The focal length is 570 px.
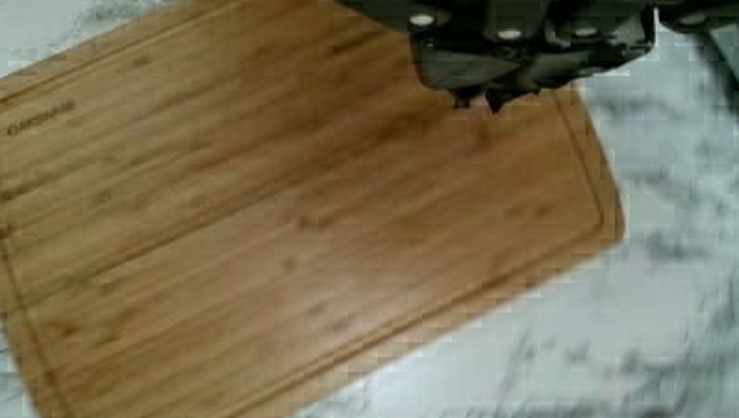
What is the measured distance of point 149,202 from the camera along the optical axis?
39.7 centimetres

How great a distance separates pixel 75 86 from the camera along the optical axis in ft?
1.35

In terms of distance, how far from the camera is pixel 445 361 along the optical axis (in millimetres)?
394

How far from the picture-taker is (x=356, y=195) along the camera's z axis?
40.1 centimetres

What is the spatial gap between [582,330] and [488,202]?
0.11 metres

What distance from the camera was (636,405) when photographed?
15.59 inches

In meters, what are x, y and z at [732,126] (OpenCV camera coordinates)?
(0.280, -0.064, 0.436)

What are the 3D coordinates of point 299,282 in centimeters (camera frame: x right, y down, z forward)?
(-4.8, 5.0, 39.0)

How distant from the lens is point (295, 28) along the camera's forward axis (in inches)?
16.59

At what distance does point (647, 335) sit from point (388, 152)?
8.86 inches

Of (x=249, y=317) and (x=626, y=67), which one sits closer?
(x=249, y=317)

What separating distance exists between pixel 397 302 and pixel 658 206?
208 mm

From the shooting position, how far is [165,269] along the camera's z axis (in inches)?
15.34

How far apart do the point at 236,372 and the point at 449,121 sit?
0.23m

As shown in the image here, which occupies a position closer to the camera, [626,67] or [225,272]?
[225,272]

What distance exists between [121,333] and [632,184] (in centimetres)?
37.6

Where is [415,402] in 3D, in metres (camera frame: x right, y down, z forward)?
(0.031, 0.131, 0.389)

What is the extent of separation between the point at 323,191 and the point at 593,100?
0.22 metres

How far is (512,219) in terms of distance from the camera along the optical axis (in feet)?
1.32

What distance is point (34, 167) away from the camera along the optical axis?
0.40m

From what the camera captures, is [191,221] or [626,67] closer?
[191,221]
